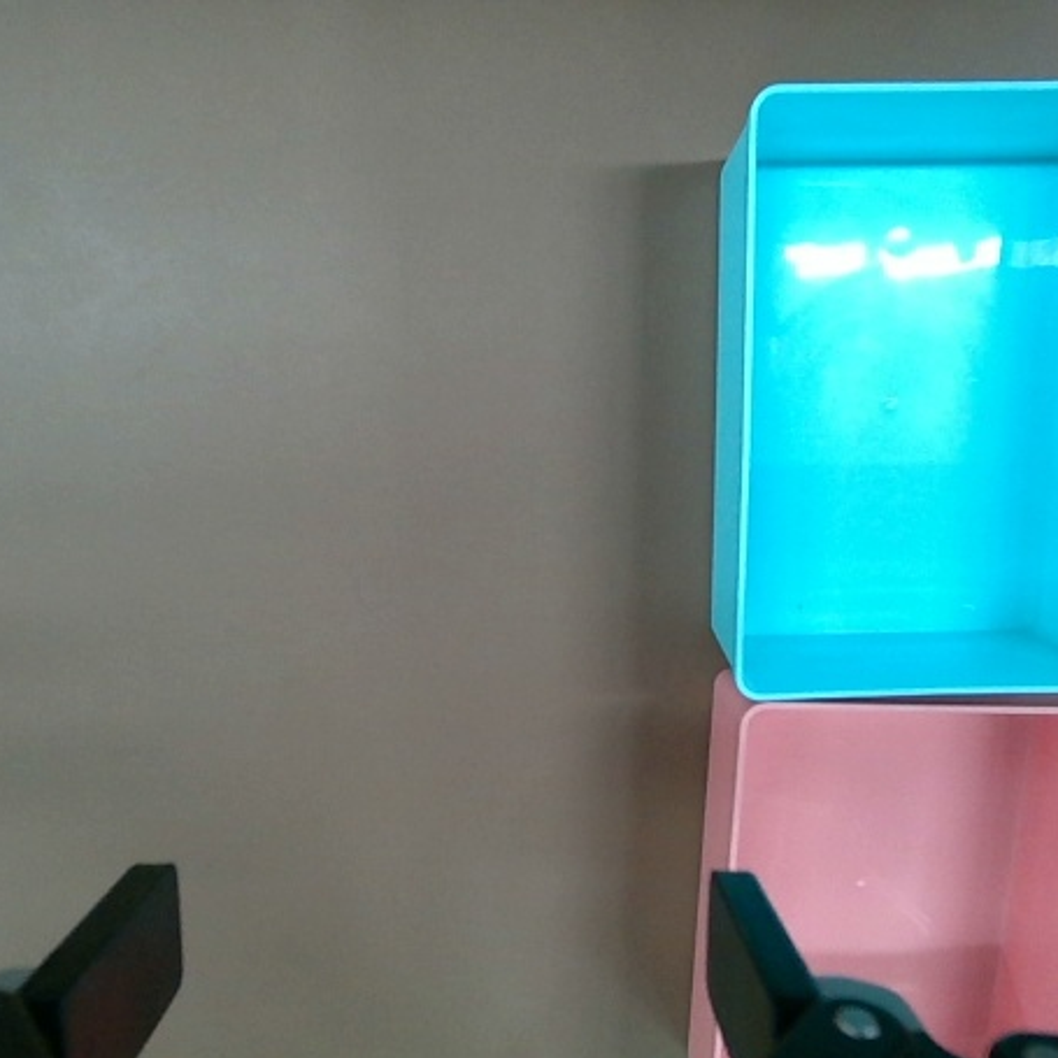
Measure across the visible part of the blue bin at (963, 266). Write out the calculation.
Actual span ≈ 32.0 cm
Opposite edges: (961, 691), (973, 84)
Span in the image = sqrt((973 - 961)^2 + (691 - 84)^2) = 607 px
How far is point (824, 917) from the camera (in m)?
0.63
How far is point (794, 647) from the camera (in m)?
0.57
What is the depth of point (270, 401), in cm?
56.3
